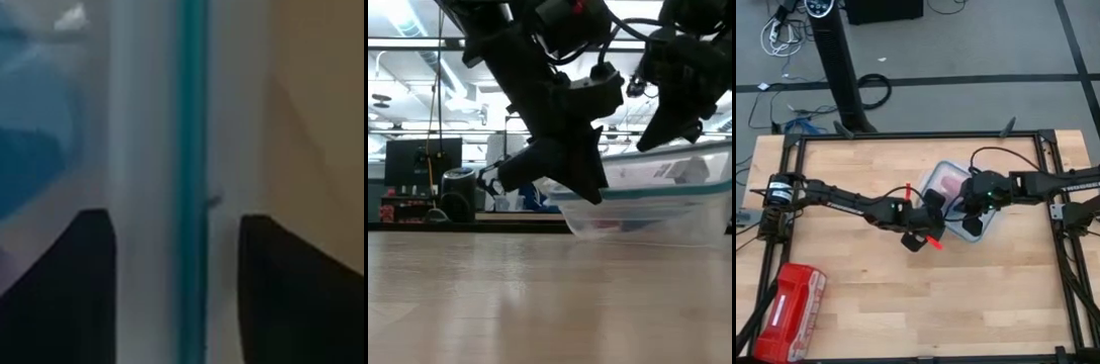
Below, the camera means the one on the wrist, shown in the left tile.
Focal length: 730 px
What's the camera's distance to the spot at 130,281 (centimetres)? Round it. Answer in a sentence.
The range from the camera to the spot at 130,281 is 16 cm.
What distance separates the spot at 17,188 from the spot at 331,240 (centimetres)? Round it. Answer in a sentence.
distance from the spot at 17,188 to the spot at 331,240 is roughly 7 cm
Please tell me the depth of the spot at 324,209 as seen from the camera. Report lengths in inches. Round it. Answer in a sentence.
The camera is separated from the spot at 324,209 by 6 in.
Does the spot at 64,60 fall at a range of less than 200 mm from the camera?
yes
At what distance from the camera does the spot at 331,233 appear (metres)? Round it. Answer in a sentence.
The camera is separated from the spot at 331,233 by 0.15 m.
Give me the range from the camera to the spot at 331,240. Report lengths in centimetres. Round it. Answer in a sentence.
Along the camera's viewing axis, the spot at 331,240 is 15 cm out.
